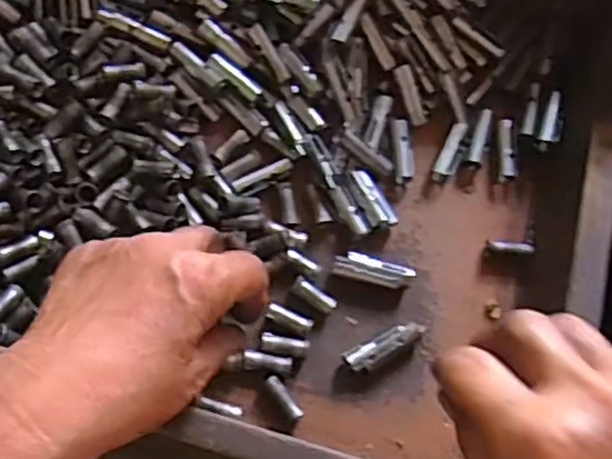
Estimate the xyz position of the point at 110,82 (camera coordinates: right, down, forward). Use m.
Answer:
(-0.110, -0.083, 0.389)

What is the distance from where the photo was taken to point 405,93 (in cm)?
43.3

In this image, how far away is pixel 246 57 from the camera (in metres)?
0.413

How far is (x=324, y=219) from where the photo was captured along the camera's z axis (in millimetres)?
406

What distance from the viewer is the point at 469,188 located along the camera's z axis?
17.14 inches

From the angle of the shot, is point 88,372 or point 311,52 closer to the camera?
point 88,372

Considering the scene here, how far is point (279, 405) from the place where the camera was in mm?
372

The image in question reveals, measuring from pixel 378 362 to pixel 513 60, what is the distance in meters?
0.212

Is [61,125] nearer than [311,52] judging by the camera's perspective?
Yes

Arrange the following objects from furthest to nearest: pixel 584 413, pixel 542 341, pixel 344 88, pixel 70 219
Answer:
1. pixel 344 88
2. pixel 70 219
3. pixel 542 341
4. pixel 584 413

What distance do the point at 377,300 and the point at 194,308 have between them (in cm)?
15.6

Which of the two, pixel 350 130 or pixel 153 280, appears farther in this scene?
pixel 350 130

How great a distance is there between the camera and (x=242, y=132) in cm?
41.4

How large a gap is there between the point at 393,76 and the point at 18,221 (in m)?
0.235

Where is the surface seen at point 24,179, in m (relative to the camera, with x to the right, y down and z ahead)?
(-0.149, -0.027, 0.361)

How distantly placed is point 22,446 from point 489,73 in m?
0.343

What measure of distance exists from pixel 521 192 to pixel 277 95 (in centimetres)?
15.7

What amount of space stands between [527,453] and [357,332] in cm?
15.9

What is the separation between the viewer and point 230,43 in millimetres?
411

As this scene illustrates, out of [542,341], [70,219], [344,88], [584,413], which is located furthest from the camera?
[344,88]

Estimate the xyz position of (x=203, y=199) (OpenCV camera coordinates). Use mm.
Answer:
(-59, -17, 403)

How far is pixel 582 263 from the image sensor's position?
1.215 ft

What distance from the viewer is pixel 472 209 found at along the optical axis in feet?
1.418
